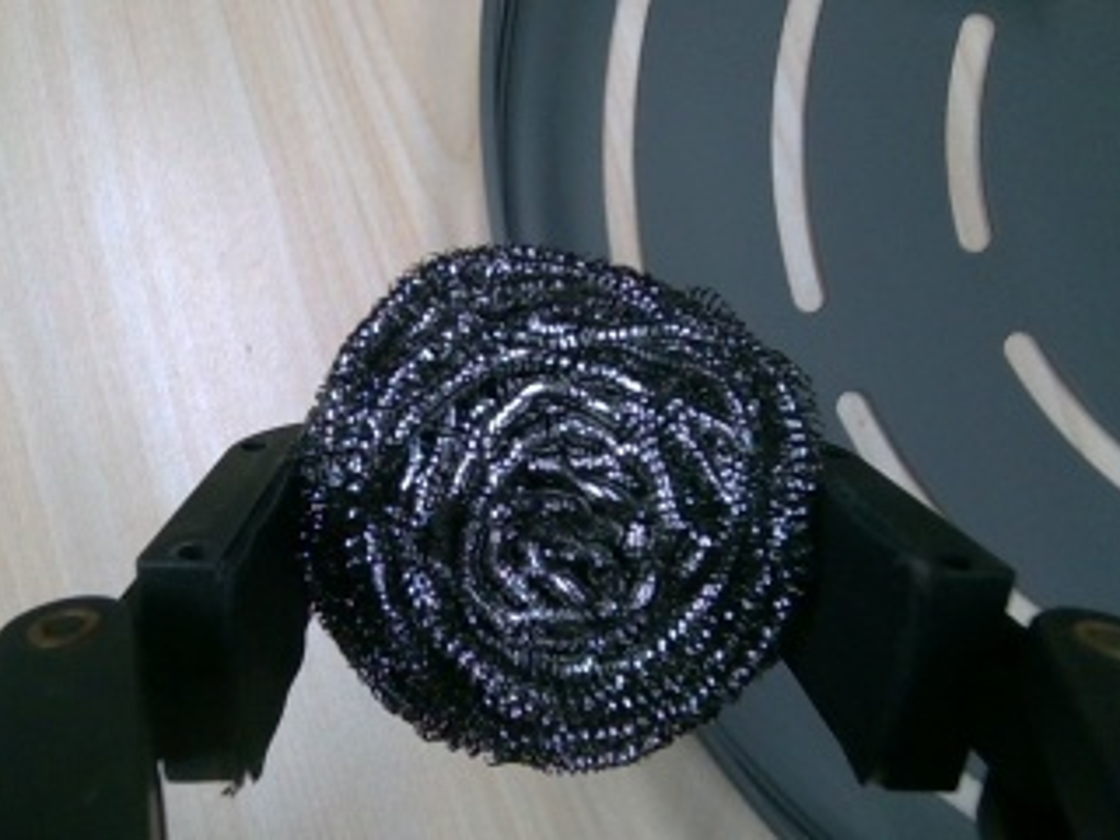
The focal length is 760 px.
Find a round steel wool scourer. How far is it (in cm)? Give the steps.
Location: (558, 456)
Edge pixels: (302, 484), (807, 535)
Size in pixels = √((807 - 302)² + (535 - 484)²) = 508 px
Actual size ≈ 4.6 cm
Depth = focal length × actual size / size in pixels = 760 × 4.6 / 508 = 6.9 cm
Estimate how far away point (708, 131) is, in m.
0.182
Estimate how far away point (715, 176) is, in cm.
18.2
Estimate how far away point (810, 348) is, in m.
0.179
